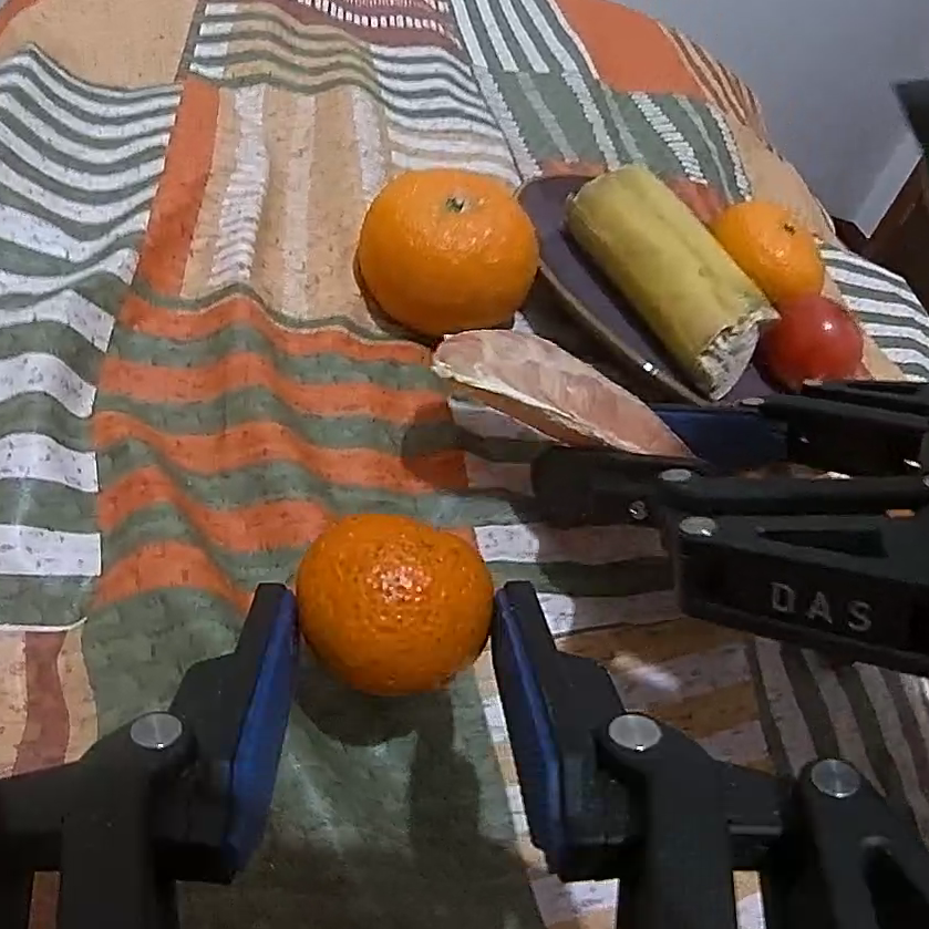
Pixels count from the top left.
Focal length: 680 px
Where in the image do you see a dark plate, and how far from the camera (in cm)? [559, 236], 28.4 cm
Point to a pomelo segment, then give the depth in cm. [547, 395], 17.2 cm
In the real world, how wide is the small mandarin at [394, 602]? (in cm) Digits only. 3.3
